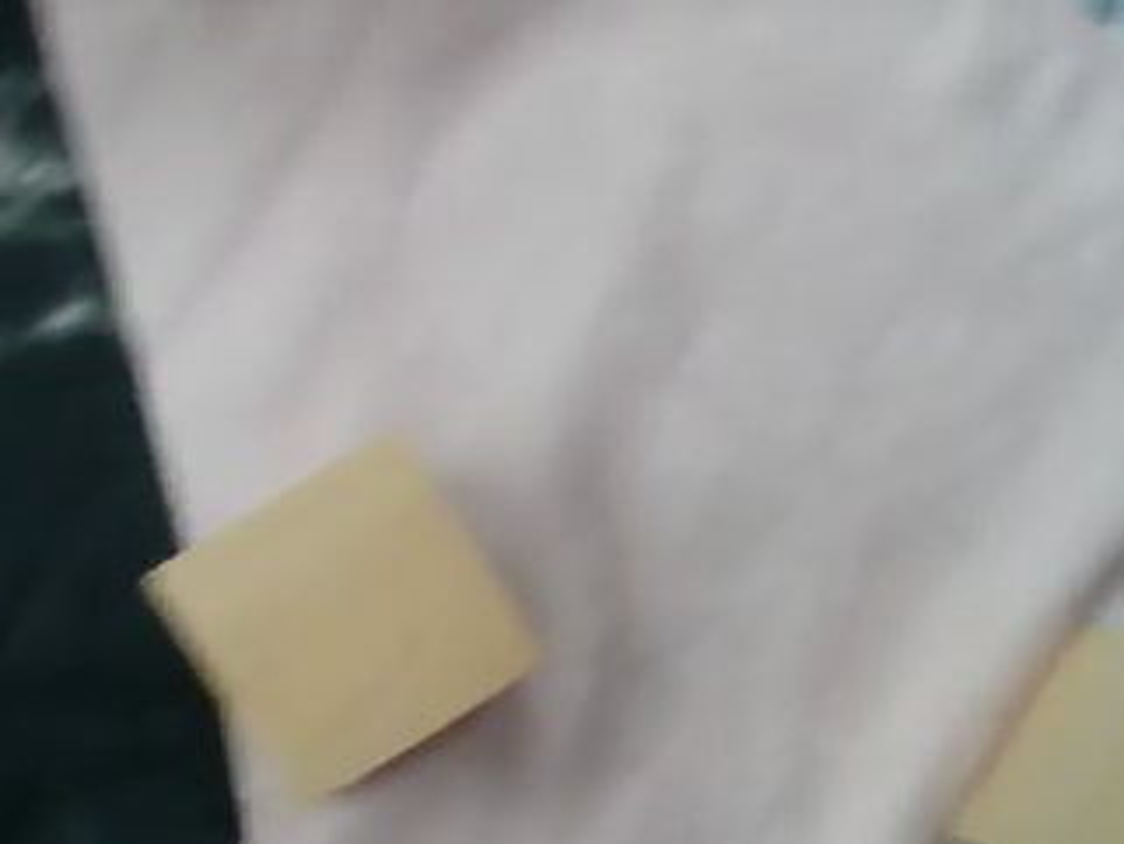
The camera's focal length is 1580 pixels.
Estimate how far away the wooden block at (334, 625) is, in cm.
32.3
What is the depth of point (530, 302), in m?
0.384
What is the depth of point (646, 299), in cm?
38.5
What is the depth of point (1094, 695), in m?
0.355
